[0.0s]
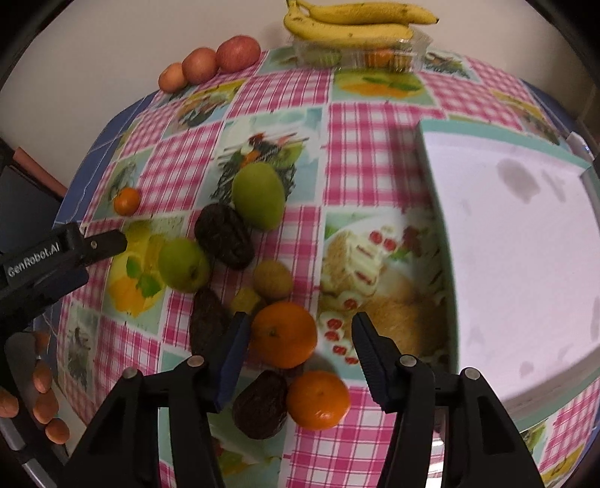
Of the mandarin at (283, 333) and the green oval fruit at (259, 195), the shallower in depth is the mandarin.
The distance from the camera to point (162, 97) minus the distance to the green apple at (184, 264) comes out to 8.0 inches.
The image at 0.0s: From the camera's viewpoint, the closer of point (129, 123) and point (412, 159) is point (412, 159).
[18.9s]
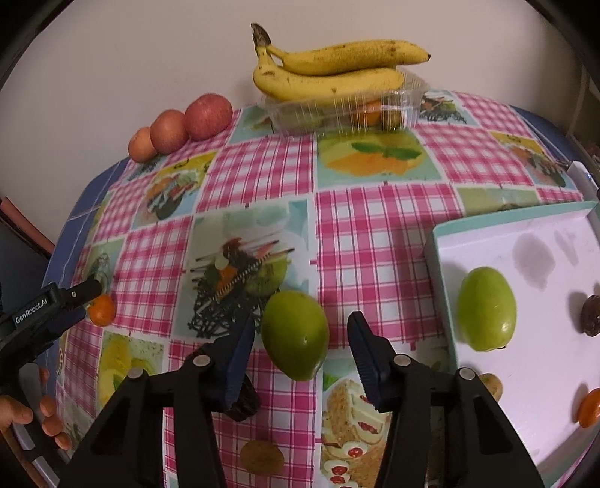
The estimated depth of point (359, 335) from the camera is 3.7 inches.
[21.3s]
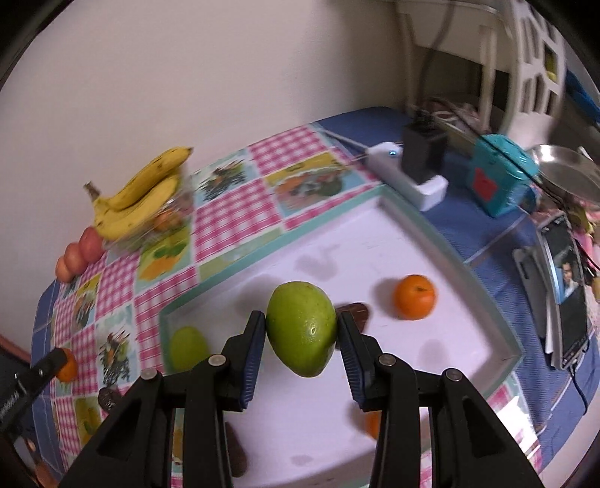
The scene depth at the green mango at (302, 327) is 4.1 inches.
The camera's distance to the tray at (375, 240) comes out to 9.2 inches.
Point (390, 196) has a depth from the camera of 9.1 inches.
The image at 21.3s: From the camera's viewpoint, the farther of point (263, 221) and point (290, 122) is point (290, 122).
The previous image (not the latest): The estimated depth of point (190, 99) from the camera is 12.6 inches.
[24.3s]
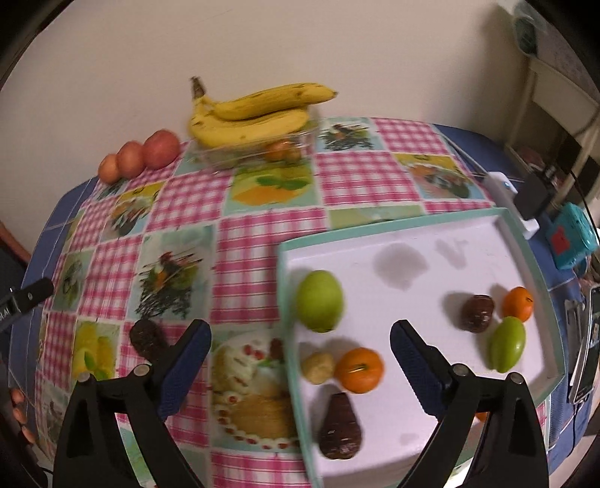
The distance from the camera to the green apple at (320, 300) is 6.5 inches.
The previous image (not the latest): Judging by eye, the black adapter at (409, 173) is 9.4 inches from the camera.
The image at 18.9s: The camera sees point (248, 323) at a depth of 4.0 inches.
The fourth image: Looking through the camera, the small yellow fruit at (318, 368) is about 6.1 inches away.
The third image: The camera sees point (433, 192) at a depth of 9.0 inches.
